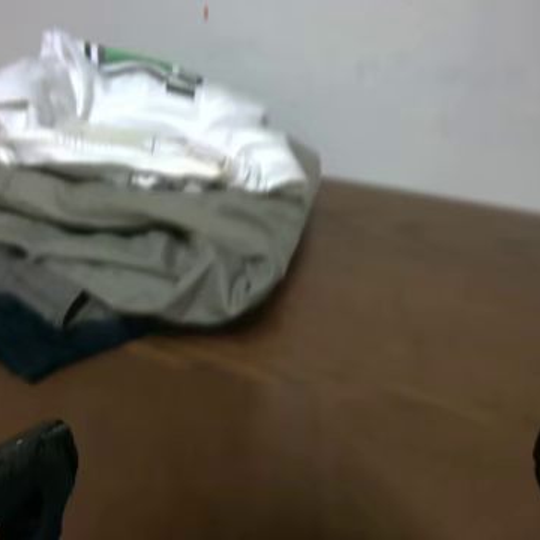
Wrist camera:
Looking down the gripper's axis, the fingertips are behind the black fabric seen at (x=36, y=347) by 18.0 cm.
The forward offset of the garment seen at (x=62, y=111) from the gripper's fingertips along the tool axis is 30.2 cm.
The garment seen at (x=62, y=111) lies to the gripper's left.
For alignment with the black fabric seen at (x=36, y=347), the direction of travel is left.
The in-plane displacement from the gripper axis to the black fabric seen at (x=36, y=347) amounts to 16.9 cm left and 10.4 cm down.
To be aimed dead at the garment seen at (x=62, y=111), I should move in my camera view up.
